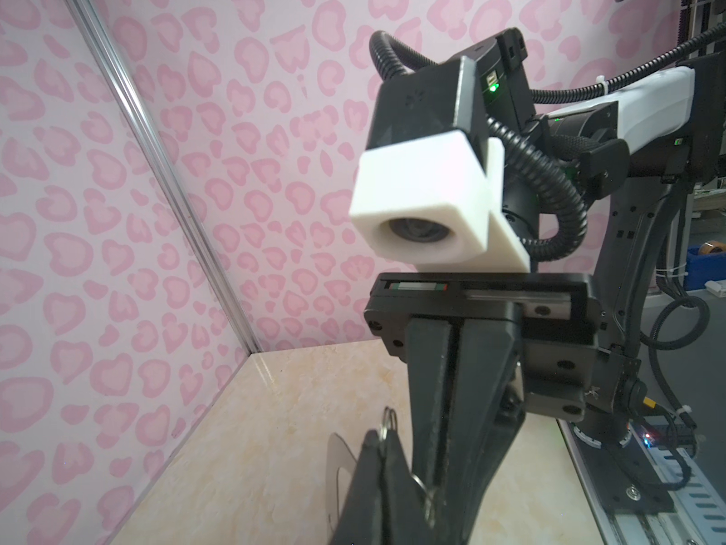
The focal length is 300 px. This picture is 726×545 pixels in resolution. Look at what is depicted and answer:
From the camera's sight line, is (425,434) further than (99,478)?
No

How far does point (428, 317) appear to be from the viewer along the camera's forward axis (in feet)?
0.435

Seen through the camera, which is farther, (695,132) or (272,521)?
(272,521)

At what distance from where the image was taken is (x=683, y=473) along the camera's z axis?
1.078 feet

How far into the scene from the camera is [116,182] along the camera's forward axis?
2.129ft

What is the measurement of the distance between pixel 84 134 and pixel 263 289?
0.456 metres

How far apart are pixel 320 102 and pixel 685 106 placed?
562mm

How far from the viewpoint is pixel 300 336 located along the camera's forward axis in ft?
2.919

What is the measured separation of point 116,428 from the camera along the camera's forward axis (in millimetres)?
575

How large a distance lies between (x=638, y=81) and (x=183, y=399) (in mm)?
885

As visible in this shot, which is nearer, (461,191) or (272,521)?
(461,191)

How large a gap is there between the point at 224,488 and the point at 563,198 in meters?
0.635

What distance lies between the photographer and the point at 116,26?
2.119 ft

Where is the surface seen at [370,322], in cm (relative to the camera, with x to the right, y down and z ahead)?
(0.4, 2.3, 15.3)

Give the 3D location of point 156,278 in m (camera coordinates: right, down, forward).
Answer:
(-0.449, 0.012, 0.692)

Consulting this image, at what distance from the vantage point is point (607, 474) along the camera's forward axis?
363 millimetres

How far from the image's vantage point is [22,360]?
1.578 ft

